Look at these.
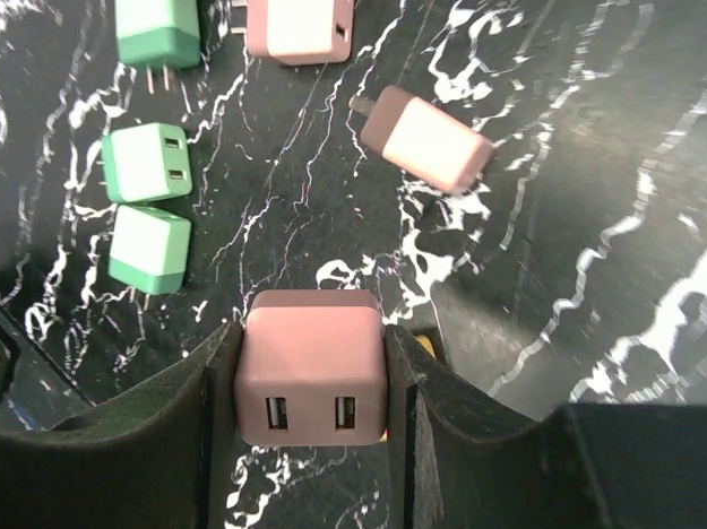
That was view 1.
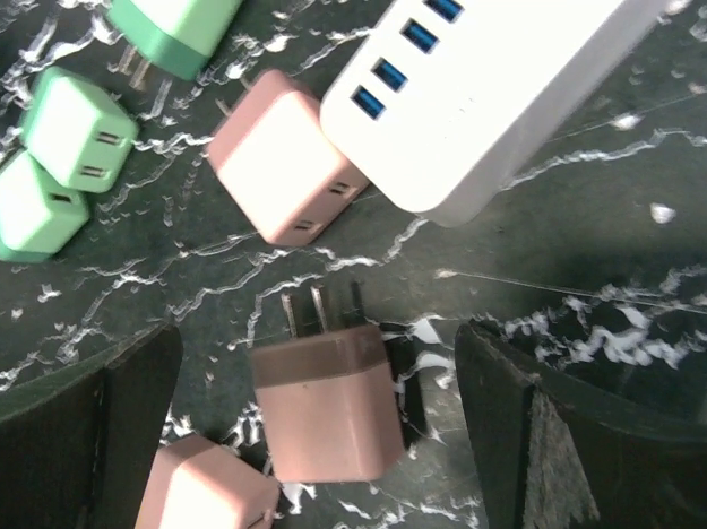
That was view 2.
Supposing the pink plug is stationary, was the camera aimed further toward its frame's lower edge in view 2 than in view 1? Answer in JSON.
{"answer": "yes"}

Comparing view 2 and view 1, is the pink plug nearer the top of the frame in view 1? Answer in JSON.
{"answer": "no"}

